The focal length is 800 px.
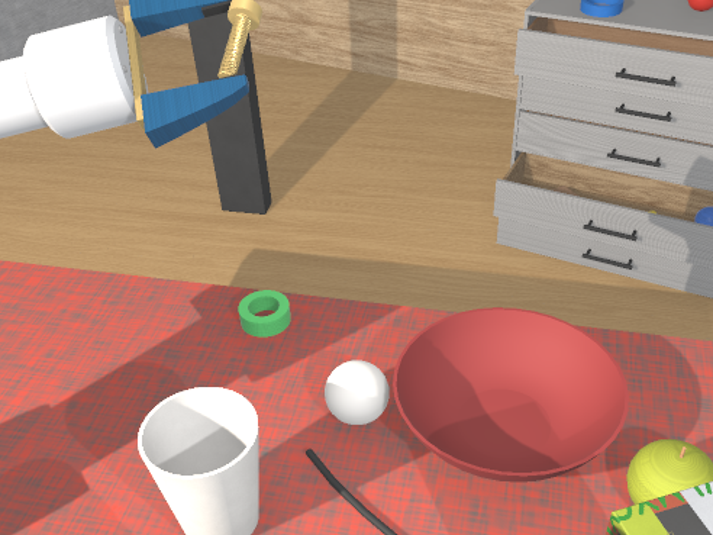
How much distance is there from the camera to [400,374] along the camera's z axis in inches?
27.10

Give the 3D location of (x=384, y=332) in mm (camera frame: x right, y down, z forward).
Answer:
(28, 66, 803)

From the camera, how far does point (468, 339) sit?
29.30 inches

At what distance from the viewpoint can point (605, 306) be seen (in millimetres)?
2002

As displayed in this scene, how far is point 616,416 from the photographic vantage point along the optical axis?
647 millimetres

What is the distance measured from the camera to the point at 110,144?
9.118 ft

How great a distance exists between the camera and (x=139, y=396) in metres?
0.75

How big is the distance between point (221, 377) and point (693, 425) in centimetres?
42.9

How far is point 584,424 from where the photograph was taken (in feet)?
2.22

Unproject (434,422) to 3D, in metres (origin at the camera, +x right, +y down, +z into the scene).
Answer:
(0.067, 0.135, 0.691)

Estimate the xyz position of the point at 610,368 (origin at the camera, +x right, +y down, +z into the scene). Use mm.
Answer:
(217, 87, 682)

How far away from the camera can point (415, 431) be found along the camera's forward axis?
2.068 ft

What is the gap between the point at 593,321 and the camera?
1.96 meters
